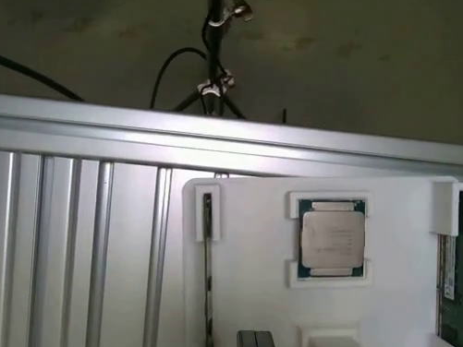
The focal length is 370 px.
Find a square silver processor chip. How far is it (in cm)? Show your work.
Pixel: (333, 234)
Edges: (301, 240), (364, 240)
Span in the image = 364 - 301 = 63 px
True span ≈ 4.2 cm
Depth = focal length * true span / span in the image = 370 * 4.2 / 63 = 24.7 cm
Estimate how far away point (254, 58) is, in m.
1.102
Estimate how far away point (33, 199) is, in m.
0.244
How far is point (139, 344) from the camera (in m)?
0.253
